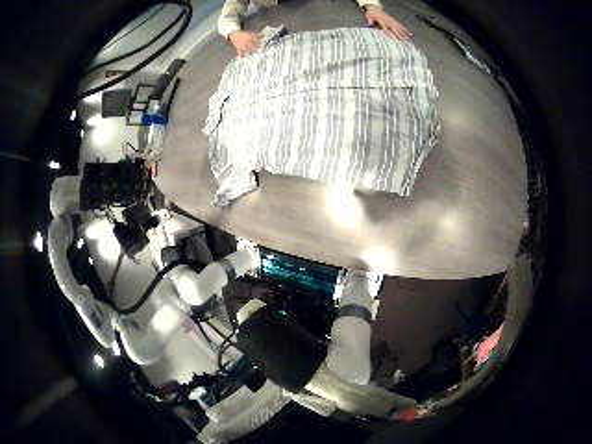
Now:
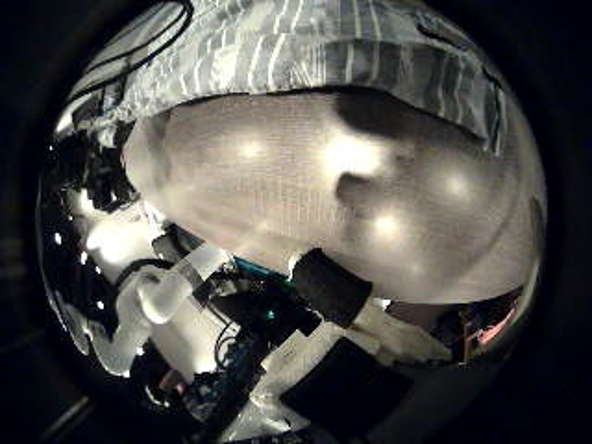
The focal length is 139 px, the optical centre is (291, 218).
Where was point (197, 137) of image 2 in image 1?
[277, 180]
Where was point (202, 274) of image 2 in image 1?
[236, 272]
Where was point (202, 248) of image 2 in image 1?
[238, 253]
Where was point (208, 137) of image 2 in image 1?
[285, 182]
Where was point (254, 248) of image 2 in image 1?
[297, 244]
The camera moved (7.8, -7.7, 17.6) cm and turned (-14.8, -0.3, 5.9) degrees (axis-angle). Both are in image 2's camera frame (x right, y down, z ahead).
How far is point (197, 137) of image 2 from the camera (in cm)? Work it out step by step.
In image 1: (277, 180)
Lens distortion: too large to triangulate
Depth ≈ 15.1 cm
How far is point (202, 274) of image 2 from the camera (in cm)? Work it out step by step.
In image 1: (236, 272)
Lens distortion: too large to triangulate
Depth ≈ 35.7 cm
